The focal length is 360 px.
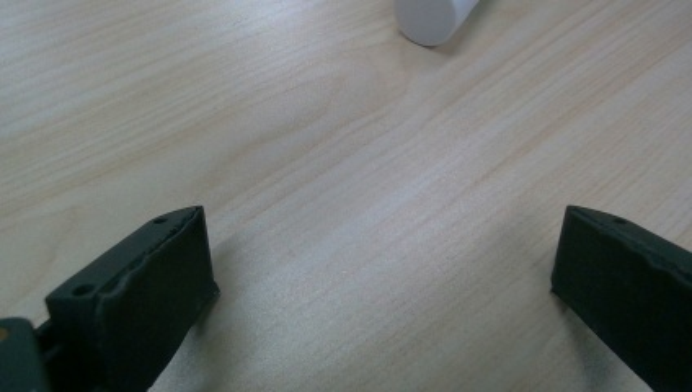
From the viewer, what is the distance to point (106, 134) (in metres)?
0.123

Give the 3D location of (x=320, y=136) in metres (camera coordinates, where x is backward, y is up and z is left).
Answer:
(-0.123, 0.021, 0.009)

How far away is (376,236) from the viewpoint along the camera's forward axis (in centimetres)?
10.7

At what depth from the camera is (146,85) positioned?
133 mm

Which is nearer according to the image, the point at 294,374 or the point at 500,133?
the point at 294,374

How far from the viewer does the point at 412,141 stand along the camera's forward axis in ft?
0.400

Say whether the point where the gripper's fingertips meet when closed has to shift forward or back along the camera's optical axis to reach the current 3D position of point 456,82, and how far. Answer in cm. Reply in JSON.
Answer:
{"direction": "forward", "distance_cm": 2.0}

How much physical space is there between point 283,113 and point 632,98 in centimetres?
12.9

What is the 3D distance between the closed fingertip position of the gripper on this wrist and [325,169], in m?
0.023

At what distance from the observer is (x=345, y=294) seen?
0.099 m

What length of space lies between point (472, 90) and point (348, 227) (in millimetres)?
72

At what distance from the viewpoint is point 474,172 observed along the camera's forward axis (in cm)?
11.6

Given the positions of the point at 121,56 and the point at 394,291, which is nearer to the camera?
the point at 394,291

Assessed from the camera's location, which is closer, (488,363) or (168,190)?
(488,363)

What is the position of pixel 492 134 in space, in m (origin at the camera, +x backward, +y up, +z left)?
(-0.123, 0.021, -0.051)

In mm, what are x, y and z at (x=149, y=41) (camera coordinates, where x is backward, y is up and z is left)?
(-144, 63, 80)

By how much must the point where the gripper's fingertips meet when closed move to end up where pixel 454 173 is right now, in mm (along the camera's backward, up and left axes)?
(-3, 15, -26)

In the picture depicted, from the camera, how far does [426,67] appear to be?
0.137 m

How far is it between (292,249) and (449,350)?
51 mm

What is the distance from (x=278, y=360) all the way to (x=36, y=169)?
0.103 metres

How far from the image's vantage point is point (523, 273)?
10.2cm

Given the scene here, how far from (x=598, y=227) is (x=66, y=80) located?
0.582ft

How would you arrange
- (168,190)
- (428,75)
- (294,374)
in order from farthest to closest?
(428,75), (168,190), (294,374)

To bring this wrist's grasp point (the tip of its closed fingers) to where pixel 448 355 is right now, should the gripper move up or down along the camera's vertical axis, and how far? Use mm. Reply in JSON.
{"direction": "down", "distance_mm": 34}

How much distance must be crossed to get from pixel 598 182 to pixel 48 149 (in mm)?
185

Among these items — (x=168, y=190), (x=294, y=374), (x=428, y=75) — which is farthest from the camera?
(x=428, y=75)

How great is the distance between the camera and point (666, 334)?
0.058 m
